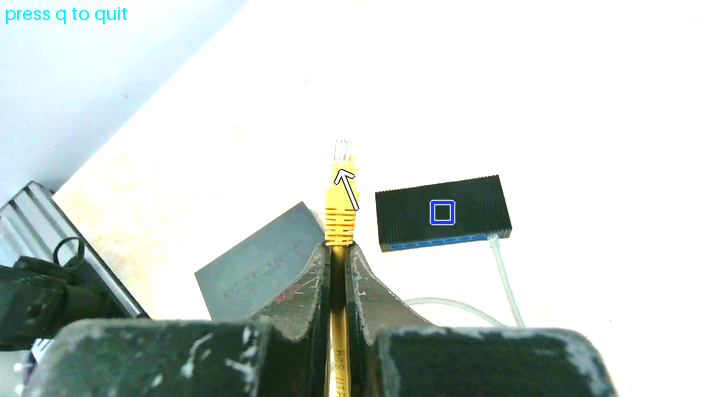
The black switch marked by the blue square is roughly 2.7 inches across.
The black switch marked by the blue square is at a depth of 15.3 inches.
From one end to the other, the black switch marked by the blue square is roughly 5.4 inches.
